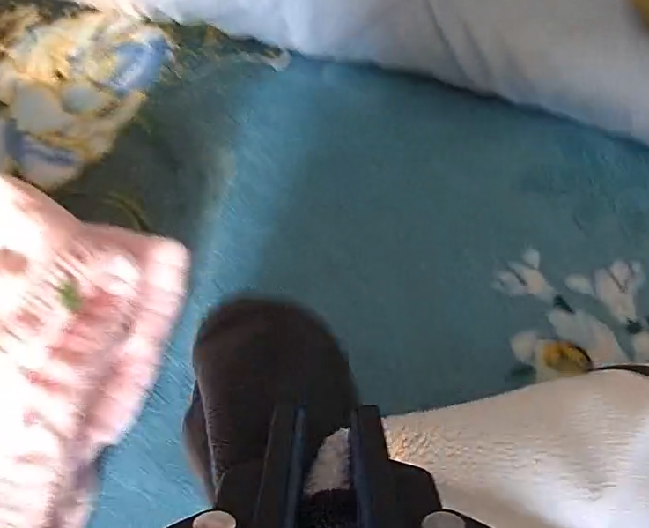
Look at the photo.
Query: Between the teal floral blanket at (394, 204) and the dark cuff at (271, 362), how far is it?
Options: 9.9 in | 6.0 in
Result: 6.0 in
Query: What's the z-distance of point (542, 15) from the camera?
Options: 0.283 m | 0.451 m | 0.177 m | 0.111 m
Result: 0.283 m
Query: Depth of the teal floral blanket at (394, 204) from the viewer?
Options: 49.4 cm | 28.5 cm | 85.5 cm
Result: 28.5 cm
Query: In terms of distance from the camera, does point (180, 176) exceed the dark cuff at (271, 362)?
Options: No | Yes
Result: Yes
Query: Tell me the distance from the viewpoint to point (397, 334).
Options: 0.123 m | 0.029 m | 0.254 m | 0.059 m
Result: 0.254 m
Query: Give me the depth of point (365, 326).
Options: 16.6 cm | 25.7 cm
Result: 25.7 cm
